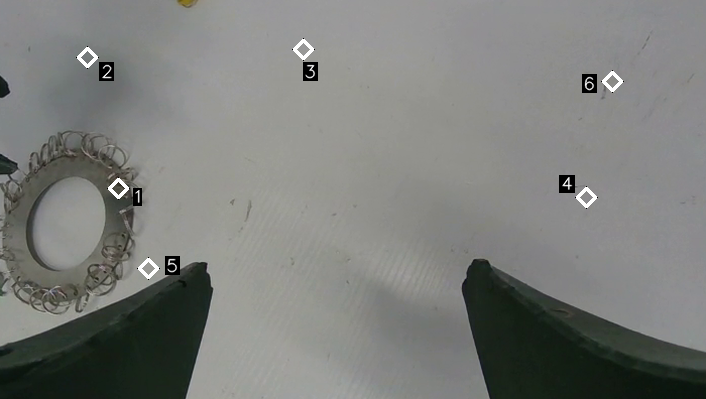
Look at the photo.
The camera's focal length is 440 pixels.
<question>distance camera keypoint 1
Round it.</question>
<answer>Keypoint 1 appears at a camera distance of 38 centimeters.</answer>
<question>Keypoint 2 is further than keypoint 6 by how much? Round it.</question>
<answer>Behind keypoint 6, at a greater camera distance, sits keypoint 2, by 13 centimeters.</answer>
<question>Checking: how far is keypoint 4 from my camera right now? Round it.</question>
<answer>The z-distance from the camera to keypoint 4 is 28 centimeters.</answer>
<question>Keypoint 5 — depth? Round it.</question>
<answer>The depth at keypoint 5 is 35 centimeters.</answer>
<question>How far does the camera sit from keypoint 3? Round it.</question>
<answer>Measured from the camera, keypoint 3 is 36 centimeters away.</answer>
